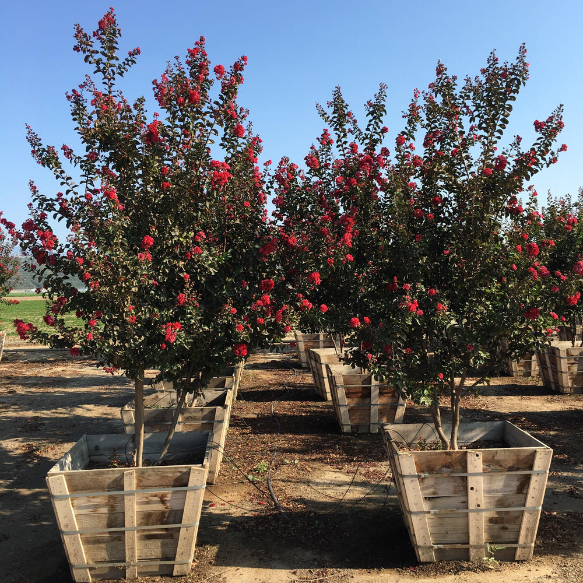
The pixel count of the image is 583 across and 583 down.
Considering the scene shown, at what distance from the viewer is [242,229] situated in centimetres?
510

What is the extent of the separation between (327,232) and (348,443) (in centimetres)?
388

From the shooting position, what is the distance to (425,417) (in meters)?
8.66

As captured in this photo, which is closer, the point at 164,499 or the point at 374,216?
the point at 164,499

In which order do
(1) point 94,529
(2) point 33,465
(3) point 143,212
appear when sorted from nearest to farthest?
(1) point 94,529 → (3) point 143,212 → (2) point 33,465

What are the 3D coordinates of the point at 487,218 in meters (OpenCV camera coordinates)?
(1.89, -0.71, 4.70)

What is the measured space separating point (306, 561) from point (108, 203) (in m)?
3.60

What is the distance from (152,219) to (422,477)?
3312 mm

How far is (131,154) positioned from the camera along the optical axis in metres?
4.70

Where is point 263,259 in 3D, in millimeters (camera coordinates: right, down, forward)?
(-273, -313, 4801)

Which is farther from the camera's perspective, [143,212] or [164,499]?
[143,212]

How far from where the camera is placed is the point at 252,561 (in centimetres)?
420

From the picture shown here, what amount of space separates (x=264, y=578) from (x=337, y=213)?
3.58 metres

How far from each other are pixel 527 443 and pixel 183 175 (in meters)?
4.16

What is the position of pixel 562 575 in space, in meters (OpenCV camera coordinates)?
(2.15, 2.25, 3.86)

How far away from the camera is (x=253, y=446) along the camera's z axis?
7242mm

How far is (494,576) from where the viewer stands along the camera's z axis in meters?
3.88

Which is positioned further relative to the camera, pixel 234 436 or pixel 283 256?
pixel 234 436

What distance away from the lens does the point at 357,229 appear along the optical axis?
5102mm

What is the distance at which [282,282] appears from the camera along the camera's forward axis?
15.8 feet

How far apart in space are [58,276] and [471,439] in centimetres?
455

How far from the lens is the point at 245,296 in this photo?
4.70m

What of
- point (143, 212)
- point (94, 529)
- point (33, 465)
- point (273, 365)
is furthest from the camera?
point (273, 365)
